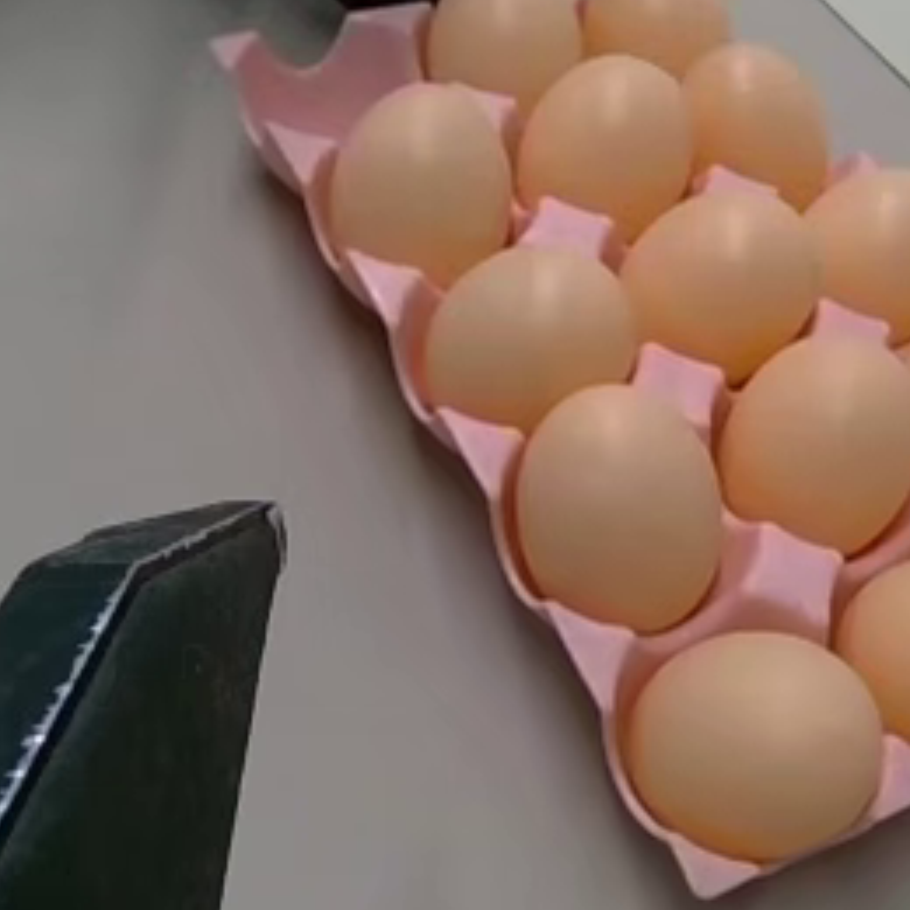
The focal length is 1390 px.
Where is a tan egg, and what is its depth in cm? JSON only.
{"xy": [750, 747], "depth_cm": 22.8}
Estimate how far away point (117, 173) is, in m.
0.336
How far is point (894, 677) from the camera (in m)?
0.248
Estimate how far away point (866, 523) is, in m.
0.272
